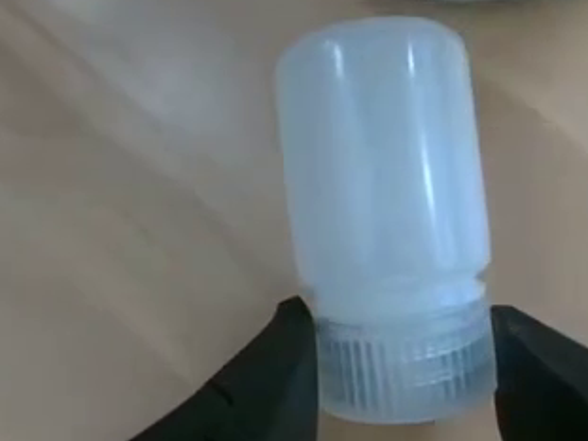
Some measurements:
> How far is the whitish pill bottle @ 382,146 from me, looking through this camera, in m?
approx. 0.096m
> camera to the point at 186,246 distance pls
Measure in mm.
approx. 141mm
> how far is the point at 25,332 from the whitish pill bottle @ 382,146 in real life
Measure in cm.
approx. 10.4cm
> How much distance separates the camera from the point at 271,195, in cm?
approx. 13.6cm
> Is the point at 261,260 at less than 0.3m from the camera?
yes
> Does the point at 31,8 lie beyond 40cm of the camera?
no
